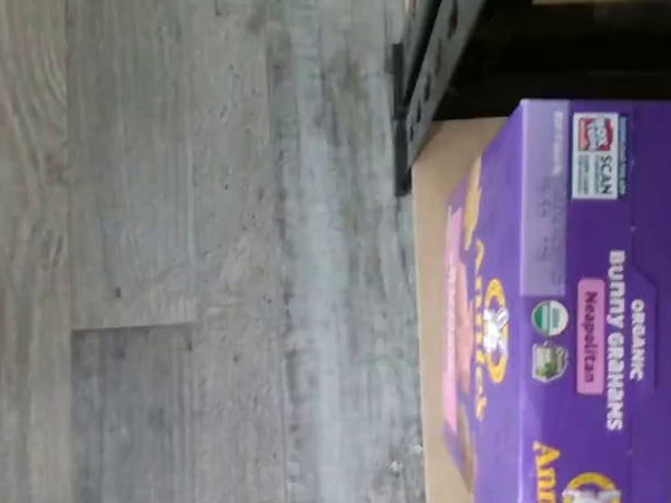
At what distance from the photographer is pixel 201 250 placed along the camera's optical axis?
1.535ft

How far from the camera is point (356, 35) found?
48.4 cm

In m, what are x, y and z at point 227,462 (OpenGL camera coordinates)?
(-0.073, -0.142, -0.453)

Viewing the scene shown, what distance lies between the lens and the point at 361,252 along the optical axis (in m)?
0.468

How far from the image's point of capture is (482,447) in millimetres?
242

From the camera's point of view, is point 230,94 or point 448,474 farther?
point 230,94

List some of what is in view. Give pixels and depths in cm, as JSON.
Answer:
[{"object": "tan board", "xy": [437, 313], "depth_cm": 38.8}]

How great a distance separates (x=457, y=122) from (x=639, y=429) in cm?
24.9

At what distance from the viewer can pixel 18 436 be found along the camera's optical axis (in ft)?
1.493

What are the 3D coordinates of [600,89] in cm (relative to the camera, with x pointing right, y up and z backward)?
(13.6, 8.3, -34.8)

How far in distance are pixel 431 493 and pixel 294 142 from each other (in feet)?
0.816

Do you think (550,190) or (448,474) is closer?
(550,190)

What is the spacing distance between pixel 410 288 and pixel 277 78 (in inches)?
6.93

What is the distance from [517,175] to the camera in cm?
20.1

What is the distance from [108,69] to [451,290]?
0.991 feet

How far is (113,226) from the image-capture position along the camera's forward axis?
0.470 metres

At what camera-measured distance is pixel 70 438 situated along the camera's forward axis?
45.5 cm

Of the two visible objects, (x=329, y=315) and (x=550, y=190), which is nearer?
(x=550, y=190)
